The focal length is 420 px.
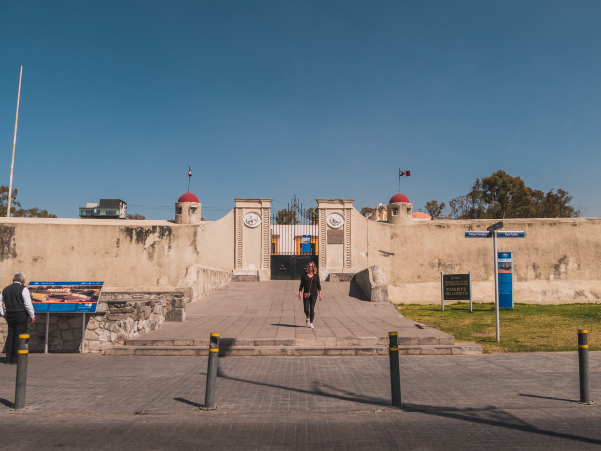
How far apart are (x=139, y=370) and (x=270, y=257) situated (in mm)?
12625

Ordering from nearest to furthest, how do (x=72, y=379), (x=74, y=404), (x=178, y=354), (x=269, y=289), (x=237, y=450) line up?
(x=237, y=450) < (x=74, y=404) < (x=72, y=379) < (x=178, y=354) < (x=269, y=289)

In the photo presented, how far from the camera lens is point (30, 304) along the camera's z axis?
24.8 ft

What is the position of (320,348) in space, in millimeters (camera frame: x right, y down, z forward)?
(392, 2420, 8234)

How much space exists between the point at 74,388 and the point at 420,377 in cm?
506

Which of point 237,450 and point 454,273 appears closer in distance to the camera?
point 237,450

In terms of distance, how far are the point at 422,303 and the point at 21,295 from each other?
1490cm

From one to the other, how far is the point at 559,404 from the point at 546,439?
1.29 meters

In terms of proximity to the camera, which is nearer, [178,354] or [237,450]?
[237,450]

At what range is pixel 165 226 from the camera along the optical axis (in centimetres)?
1873

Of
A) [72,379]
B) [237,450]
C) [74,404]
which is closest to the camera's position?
[237,450]

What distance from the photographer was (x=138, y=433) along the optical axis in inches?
173

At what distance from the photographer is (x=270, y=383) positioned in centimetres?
618

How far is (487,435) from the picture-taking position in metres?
4.28

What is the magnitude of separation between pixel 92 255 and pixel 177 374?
13.9m

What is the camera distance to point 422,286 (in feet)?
61.7

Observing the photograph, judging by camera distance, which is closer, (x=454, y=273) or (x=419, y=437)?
(x=419, y=437)

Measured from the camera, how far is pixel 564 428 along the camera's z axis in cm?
445

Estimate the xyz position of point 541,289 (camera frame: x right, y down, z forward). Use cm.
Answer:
(1072, 285, 1837)

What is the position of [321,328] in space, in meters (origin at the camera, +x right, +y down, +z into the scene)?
(0.51, 2.47, 10.02)

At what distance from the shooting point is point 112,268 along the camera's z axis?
1858 centimetres

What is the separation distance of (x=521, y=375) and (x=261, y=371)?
415 cm

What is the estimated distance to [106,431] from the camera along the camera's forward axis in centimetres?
444
